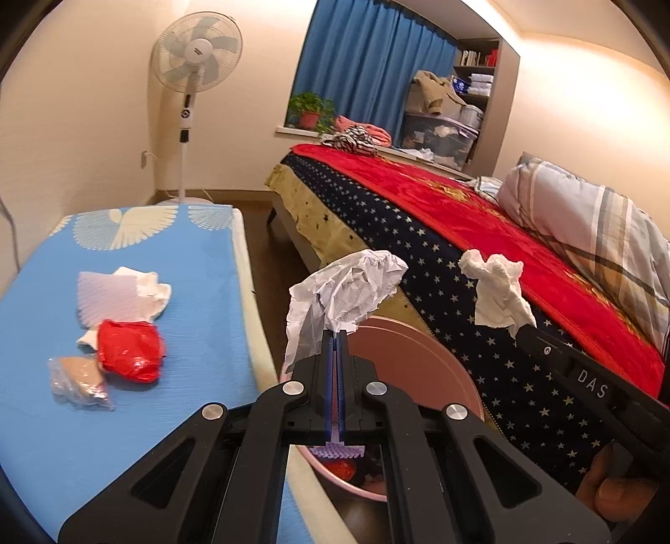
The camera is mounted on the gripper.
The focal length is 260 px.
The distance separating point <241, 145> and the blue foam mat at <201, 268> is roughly 129.6 cm.
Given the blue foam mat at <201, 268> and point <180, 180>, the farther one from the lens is point <180, 180>.
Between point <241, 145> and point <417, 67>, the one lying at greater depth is point <417, 67>.
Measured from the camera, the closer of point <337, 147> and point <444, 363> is point <444, 363>.
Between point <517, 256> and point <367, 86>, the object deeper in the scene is point <367, 86>.
